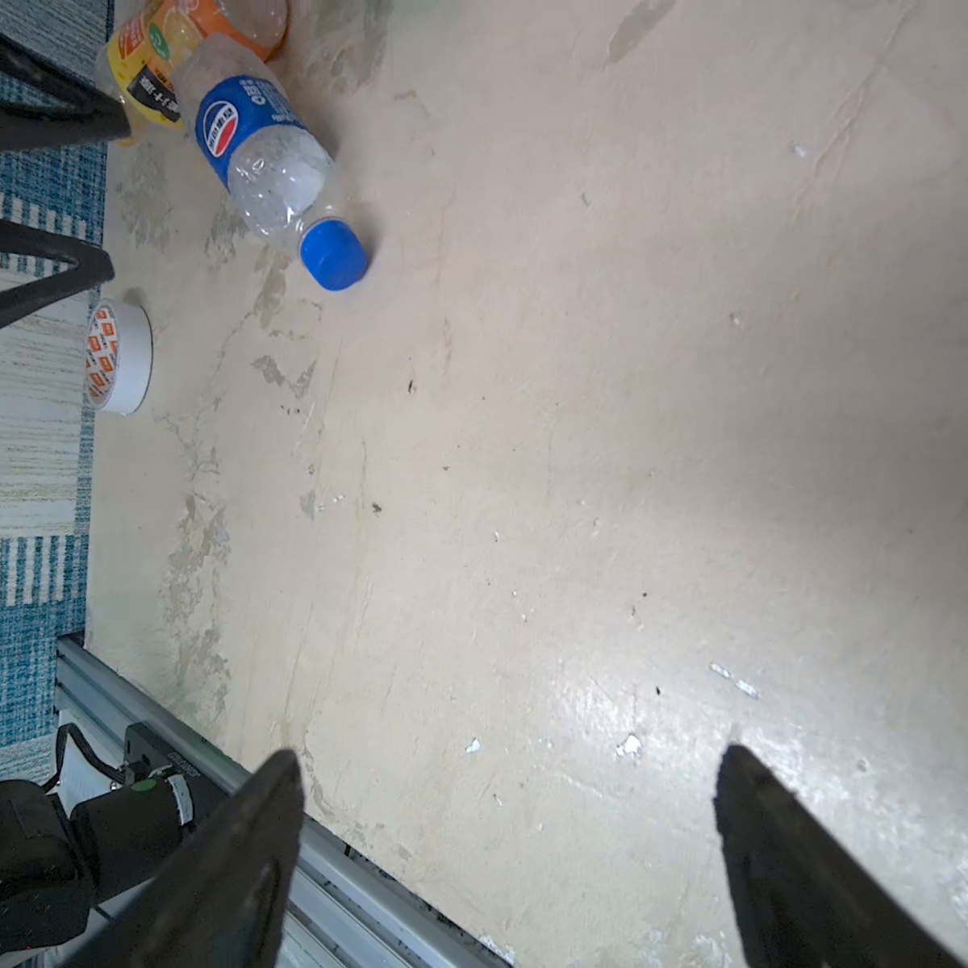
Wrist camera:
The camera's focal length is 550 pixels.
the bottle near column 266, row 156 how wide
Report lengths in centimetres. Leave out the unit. 5.2
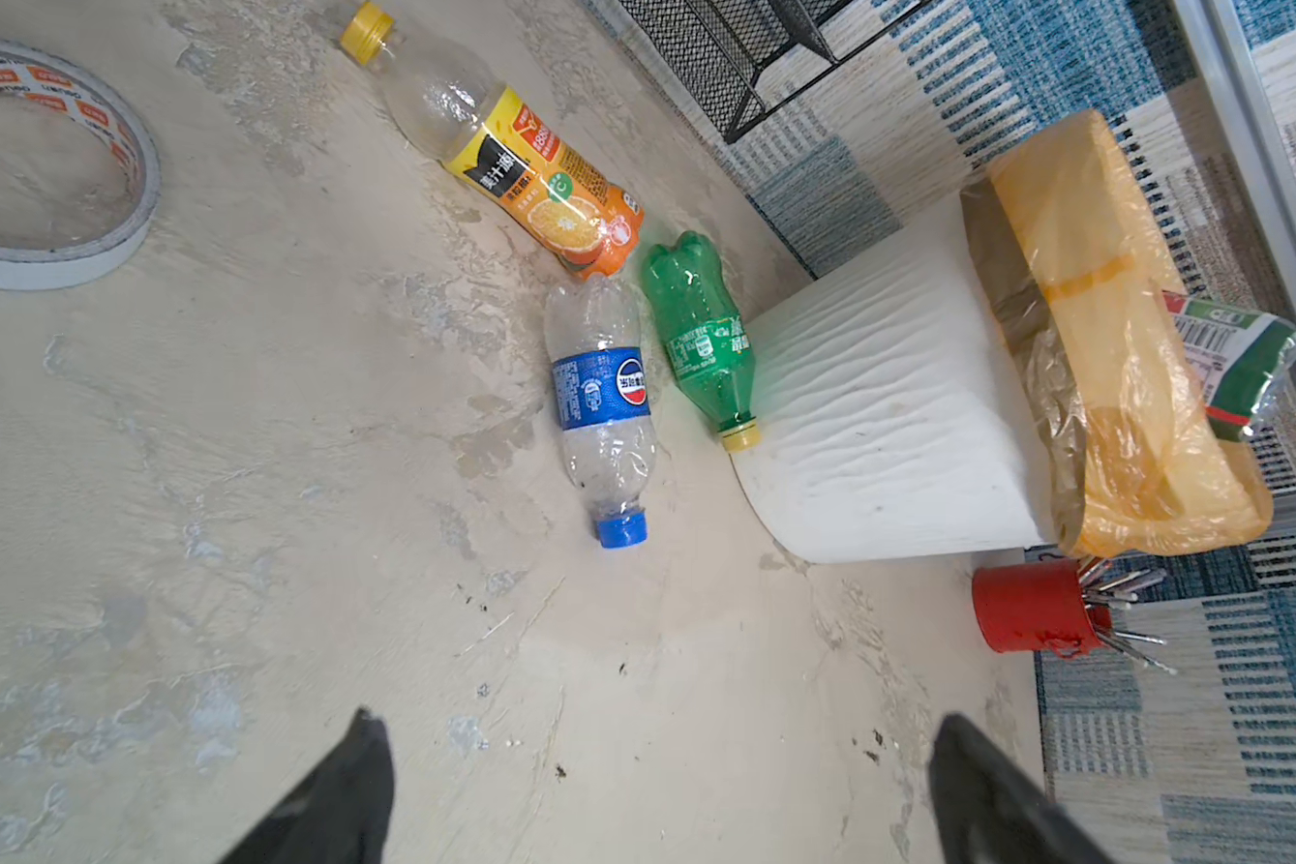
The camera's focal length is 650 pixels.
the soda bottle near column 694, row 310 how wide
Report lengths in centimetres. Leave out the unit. 5.9
